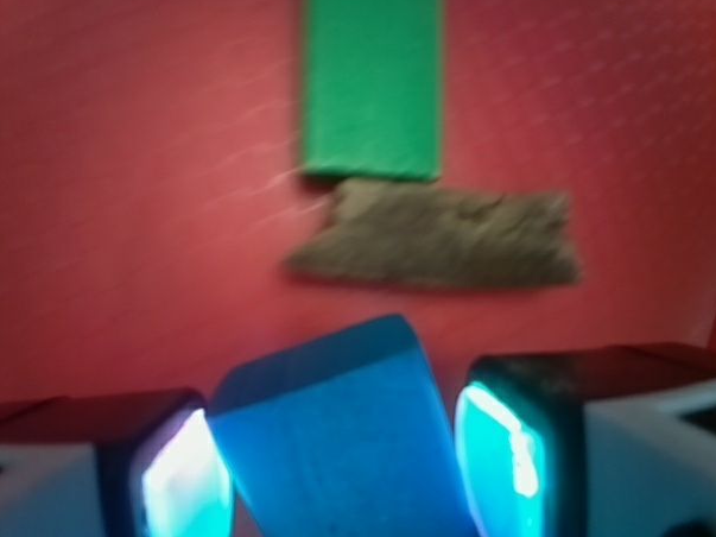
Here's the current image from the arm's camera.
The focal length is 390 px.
Of the two, the spot at pixel (594, 288) and the spot at pixel (76, 83), which is closest to the camera?

spot at pixel (76, 83)

Of the two, the spot at pixel (21, 101) and the spot at pixel (543, 33), which one is farther back?

spot at pixel (543, 33)

In this picture, how far from the camera is the spot at pixel (331, 103) (millimeters)? Digits only.

80

How far off is the spot at pixel (489, 96) from whoever took this picture (millimeters)? Digits only.

101

